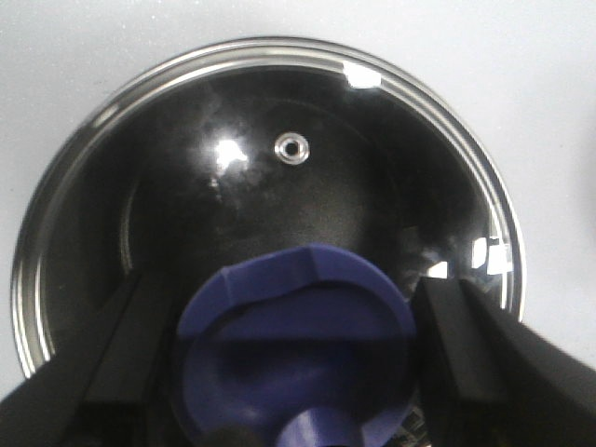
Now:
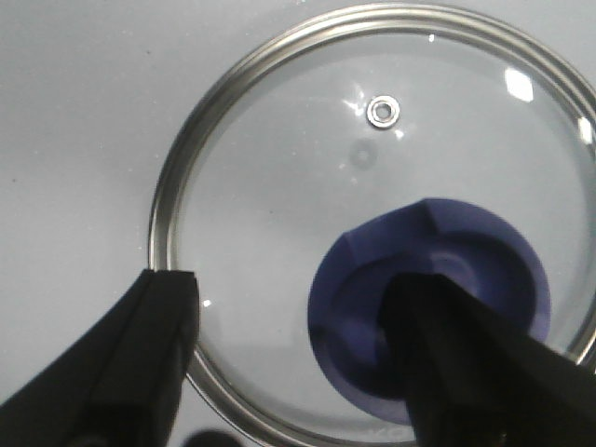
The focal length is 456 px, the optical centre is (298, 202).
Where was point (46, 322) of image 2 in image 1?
out of view
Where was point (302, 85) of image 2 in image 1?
out of view
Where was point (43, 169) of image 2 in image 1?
out of view
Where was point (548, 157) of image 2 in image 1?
out of view
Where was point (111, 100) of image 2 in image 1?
out of view
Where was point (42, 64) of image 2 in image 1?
out of view
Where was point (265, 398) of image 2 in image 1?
out of view
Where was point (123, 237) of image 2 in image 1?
out of view
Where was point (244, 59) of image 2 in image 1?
out of view
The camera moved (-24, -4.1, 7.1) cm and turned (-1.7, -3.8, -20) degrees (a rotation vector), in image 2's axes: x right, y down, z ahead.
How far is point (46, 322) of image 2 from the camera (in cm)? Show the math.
In image 1: out of view, so can't triangulate
Depth by eye ~ 17.3 cm
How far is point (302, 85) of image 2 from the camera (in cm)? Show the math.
In image 1: out of view, so can't triangulate
Depth by eye ~ 15.7 cm
